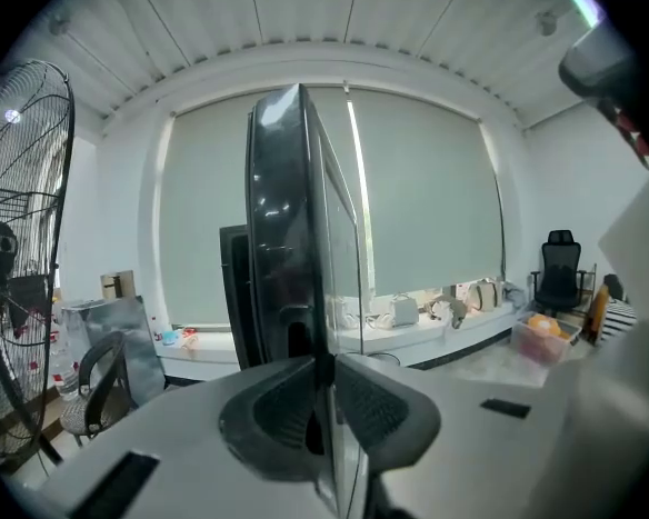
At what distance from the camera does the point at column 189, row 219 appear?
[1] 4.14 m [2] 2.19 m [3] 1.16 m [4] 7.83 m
[3]
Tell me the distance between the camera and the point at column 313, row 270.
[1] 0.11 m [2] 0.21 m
[1]
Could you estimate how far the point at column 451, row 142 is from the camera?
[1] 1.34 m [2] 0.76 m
[1]
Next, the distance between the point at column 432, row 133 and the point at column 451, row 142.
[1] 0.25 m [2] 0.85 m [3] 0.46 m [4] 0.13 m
[1]
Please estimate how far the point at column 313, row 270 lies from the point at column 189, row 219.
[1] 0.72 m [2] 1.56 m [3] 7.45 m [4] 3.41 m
[2]
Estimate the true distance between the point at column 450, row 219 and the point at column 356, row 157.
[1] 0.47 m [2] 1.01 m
[2]
